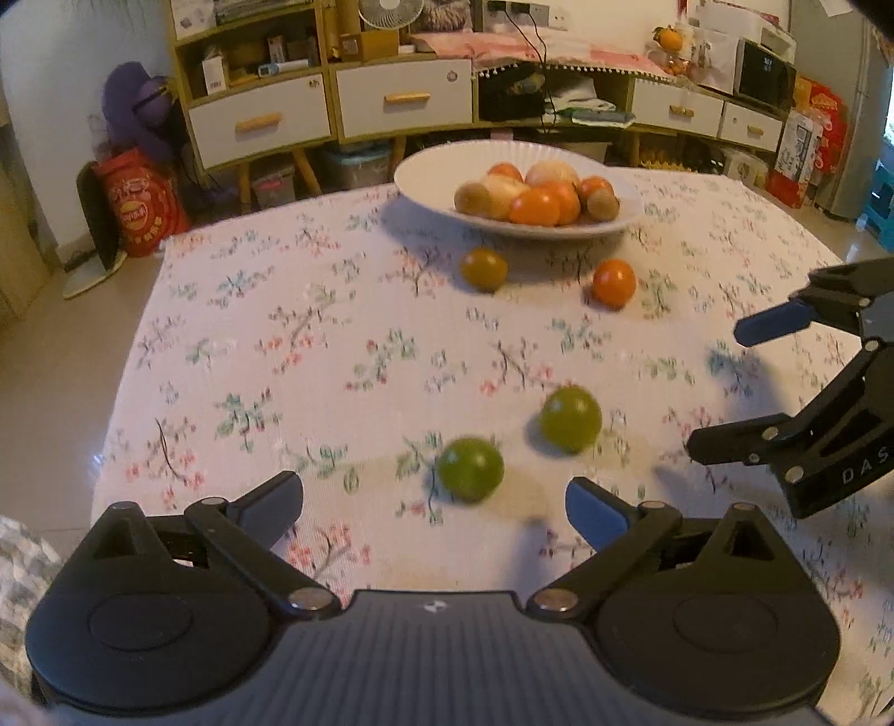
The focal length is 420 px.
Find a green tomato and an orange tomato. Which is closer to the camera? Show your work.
Green tomato: at (470, 464), depth ≈ 16.5 cm
Orange tomato: at (535, 208), depth ≈ 27.1 cm
Depths: 16.5 < 27.1
Answer: green tomato
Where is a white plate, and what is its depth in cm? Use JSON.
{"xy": [426, 177], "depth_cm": 33.9}
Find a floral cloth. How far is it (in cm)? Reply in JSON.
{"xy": [318, 339], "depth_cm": 24.5}
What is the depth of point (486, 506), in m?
0.173
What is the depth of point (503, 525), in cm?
16.7
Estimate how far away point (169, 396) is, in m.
0.216
